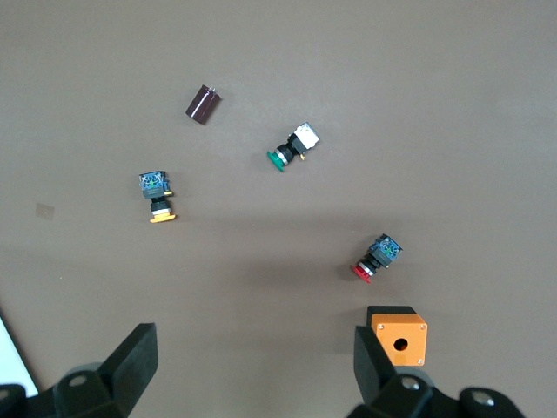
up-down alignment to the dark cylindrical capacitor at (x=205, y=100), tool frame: 0.183 m up
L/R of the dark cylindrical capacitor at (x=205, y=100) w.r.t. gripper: left
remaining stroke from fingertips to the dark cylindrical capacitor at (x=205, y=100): 0.362 m
